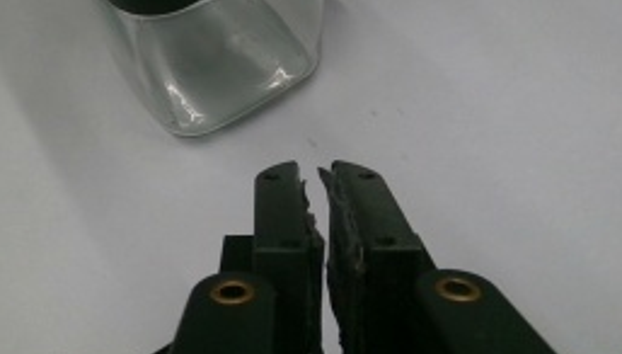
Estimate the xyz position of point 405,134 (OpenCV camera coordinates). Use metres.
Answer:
(0.035, -0.016, 0.198)

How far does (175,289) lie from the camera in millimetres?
169

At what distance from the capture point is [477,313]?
67 mm

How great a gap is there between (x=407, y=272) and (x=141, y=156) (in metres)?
0.14

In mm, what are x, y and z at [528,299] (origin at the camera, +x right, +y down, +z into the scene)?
(68, 38, 170)

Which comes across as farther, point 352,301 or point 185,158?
point 185,158

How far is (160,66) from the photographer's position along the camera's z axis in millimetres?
162

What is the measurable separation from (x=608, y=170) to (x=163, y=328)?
0.16 metres

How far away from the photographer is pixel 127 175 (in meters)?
0.19

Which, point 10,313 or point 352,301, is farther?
point 10,313

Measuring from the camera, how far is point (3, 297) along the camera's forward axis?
0.546 ft

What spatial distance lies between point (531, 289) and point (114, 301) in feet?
0.43

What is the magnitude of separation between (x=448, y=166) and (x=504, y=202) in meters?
0.02

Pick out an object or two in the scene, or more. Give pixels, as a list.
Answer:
- clear square jar (226, 61)

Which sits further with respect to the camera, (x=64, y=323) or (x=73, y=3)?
(x=73, y=3)

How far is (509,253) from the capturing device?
177 millimetres

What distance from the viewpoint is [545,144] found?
19.8cm

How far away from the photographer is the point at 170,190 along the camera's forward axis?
0.609ft
